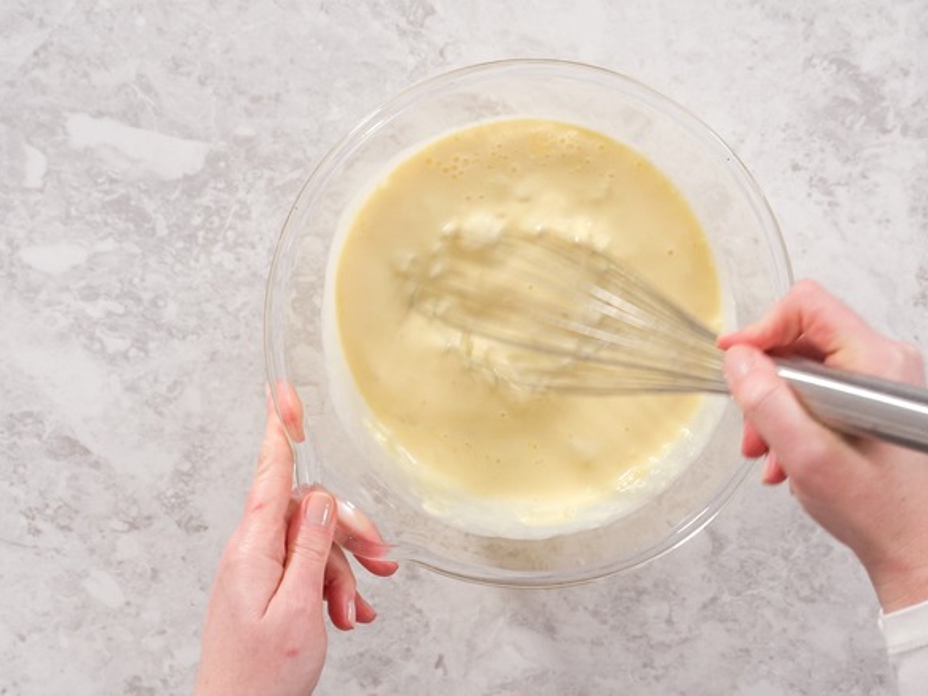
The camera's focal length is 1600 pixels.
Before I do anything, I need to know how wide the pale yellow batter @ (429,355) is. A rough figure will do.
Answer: 19 centimeters
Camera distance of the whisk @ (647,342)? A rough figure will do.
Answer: 70 centimeters
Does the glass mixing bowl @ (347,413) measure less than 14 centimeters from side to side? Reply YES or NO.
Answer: NO
